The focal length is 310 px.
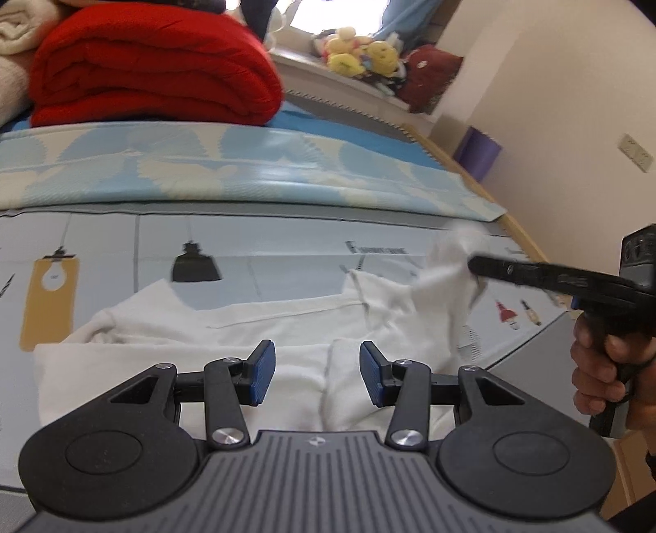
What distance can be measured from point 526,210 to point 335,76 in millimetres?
1040

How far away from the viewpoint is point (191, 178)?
1.373 feet

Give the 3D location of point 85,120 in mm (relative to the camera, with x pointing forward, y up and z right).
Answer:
(416, 308, -470)

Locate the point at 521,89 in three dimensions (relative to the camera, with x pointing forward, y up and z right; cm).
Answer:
(108.9, 94.5, 102.9)

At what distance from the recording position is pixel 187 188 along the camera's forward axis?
396mm

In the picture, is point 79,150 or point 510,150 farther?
point 510,150

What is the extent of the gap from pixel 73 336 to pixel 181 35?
0.521 meters

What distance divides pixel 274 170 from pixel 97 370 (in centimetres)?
44.8

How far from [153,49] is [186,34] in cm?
6.7

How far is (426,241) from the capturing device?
1.991ft

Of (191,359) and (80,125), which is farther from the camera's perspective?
(80,125)

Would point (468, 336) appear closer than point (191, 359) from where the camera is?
No

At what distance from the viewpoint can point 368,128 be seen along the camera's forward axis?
105.5 cm

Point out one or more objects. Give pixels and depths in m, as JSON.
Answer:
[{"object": "blue patterned mat", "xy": [245, 172], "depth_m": 0.492}, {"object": "small white garment", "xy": [245, 328], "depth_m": 0.302}, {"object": "folded red blanket", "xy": [151, 66], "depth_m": 0.406}, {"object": "printed grey-blue sheet", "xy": [286, 250], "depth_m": 0.414}]

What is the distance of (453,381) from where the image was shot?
3.55 inches

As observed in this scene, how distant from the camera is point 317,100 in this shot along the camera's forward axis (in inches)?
43.17

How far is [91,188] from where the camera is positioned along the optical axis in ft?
1.047

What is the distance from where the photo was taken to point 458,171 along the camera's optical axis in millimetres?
1108
